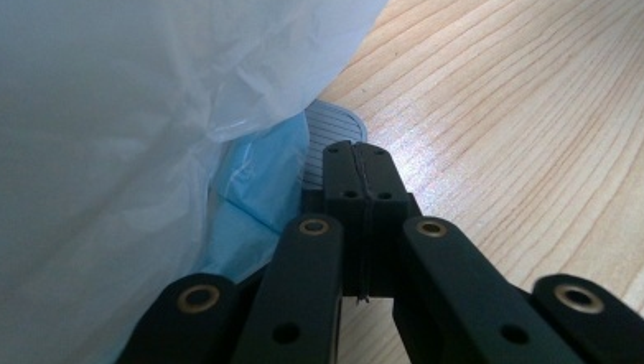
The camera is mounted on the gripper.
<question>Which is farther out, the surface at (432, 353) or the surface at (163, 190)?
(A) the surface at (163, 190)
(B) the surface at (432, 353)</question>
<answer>A</answer>
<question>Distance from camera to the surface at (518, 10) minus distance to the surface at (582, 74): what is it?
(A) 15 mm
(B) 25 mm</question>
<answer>B</answer>
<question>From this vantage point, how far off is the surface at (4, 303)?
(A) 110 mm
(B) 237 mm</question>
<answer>A</answer>
